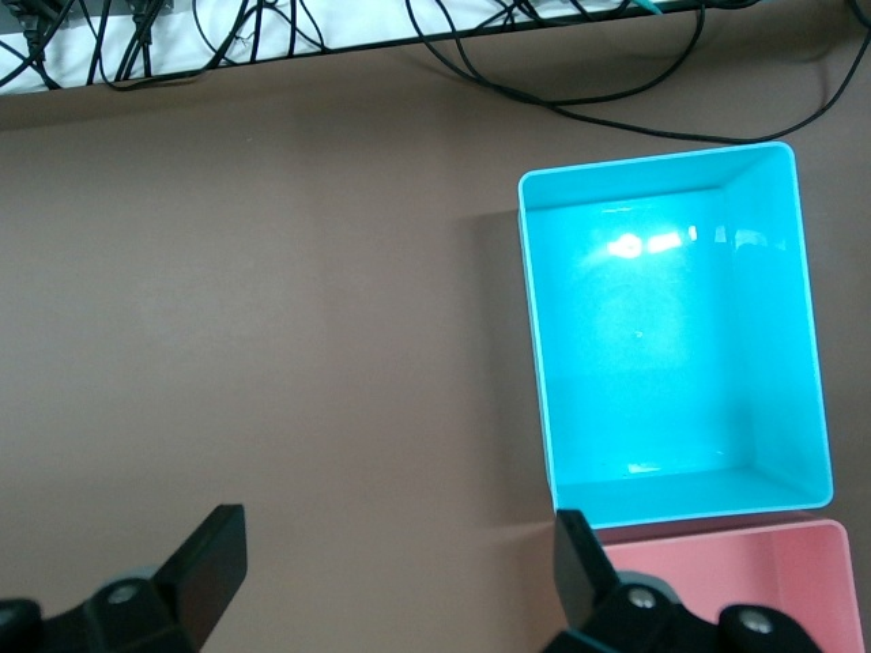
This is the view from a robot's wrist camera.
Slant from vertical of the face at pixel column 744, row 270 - 7 degrees
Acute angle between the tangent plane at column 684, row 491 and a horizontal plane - 87 degrees
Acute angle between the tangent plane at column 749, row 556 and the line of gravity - 89 degrees
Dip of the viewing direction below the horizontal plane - 86 degrees
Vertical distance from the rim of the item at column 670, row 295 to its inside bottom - 10 cm
